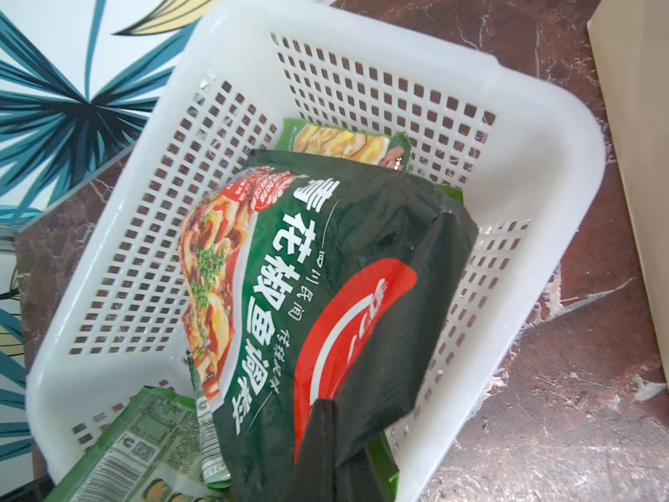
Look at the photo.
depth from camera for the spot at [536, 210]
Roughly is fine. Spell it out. fourteen centimetres
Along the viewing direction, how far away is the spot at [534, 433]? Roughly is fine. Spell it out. twenty centimetres
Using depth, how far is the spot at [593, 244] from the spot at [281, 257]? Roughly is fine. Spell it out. twenty-two centimetres
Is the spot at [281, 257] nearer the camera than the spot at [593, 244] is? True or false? true
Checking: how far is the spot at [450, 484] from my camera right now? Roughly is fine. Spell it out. twenty-two centimetres
